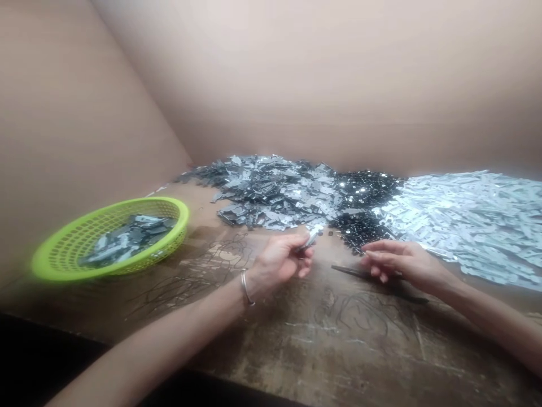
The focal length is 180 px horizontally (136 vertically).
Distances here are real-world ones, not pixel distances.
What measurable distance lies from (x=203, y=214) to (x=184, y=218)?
0.115 metres

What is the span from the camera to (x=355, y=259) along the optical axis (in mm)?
313

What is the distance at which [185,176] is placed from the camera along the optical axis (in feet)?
2.186

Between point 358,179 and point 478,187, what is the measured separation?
312mm

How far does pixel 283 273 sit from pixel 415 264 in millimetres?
172

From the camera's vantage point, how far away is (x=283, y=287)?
0.981ft

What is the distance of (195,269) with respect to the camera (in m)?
0.358

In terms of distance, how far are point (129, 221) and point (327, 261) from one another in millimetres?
458

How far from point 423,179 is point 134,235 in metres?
0.775

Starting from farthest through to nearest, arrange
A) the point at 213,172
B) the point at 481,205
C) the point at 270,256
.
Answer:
the point at 213,172 → the point at 481,205 → the point at 270,256

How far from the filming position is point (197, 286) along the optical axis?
33.0 cm

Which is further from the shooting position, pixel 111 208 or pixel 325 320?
pixel 111 208

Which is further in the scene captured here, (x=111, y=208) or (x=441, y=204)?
(x=111, y=208)

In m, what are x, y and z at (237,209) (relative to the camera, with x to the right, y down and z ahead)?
(-0.082, 0.020, 0.466)

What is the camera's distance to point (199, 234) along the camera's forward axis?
1.426ft

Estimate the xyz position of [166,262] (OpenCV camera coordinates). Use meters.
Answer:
(-0.200, 0.152, 0.383)

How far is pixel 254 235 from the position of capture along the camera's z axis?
1.324ft

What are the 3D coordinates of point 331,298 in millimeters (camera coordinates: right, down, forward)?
(95, 198, 268)

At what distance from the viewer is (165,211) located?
0.463m

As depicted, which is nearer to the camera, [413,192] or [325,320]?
[325,320]

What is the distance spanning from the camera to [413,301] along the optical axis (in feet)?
0.793

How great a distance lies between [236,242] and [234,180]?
25.7 cm

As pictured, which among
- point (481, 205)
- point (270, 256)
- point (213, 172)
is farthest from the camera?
point (213, 172)
